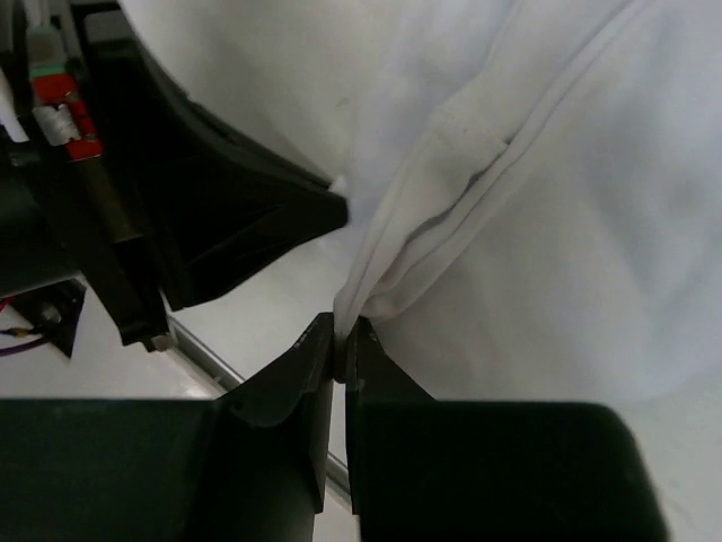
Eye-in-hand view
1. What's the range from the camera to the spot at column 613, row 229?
Around 16 cm
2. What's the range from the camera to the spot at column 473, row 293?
Around 18 cm
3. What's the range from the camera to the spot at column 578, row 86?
Around 14 cm
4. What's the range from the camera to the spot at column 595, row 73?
Around 13 cm
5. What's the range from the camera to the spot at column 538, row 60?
Around 14 cm
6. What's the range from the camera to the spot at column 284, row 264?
Around 25 cm
